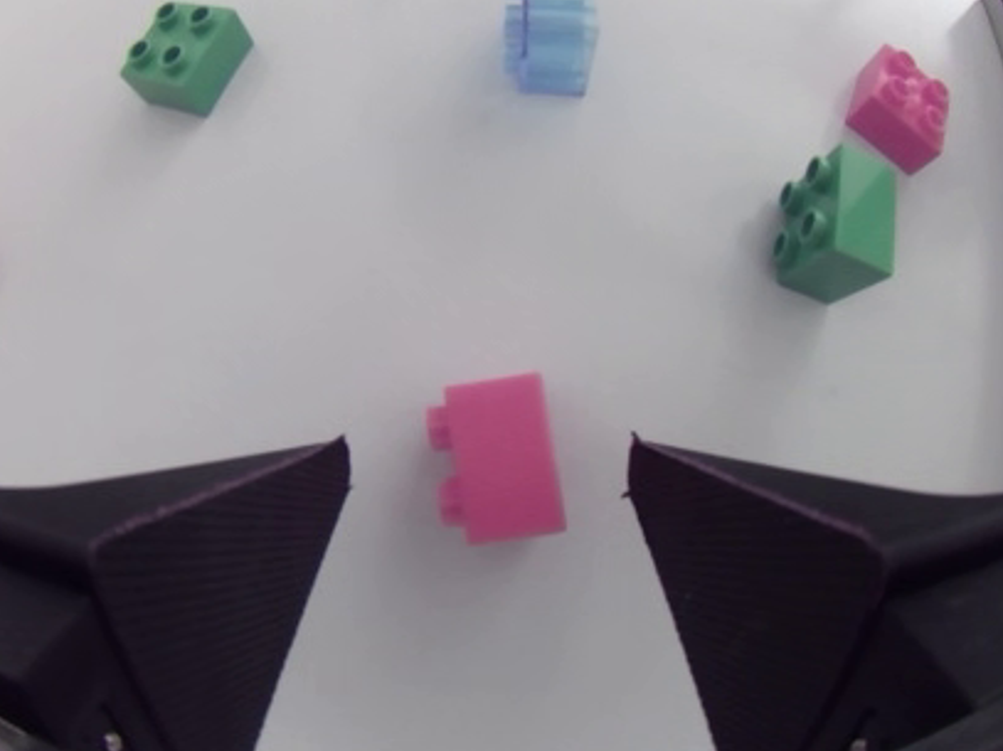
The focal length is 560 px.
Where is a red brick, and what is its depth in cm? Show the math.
Location: (499, 454)
Endpoints: (480, 383), (506, 540)
Apparent size = √((506 − 480)² + (540 − 383)²) = 159 px
Physical size ≈ 3.1 cm
Depth = focal length × physical size / apparent size = 560 × 3.1 / 159 = 10.9 cm
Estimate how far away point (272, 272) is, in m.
0.144
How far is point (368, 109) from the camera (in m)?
0.154
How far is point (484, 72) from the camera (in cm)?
15.6
